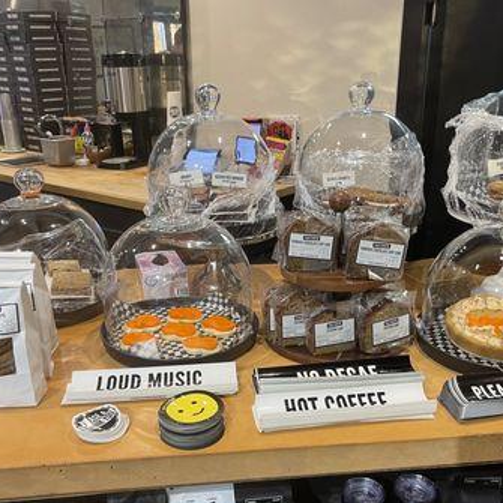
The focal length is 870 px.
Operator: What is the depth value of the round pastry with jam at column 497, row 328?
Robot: ~137.7 cm
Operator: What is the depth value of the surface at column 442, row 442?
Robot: ~121.0 cm
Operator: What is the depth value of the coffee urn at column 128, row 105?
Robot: ~291.4 cm
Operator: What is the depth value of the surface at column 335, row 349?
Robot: ~137.1 cm
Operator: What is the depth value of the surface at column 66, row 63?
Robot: ~326.6 cm
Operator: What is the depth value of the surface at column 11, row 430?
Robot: ~121.6 cm
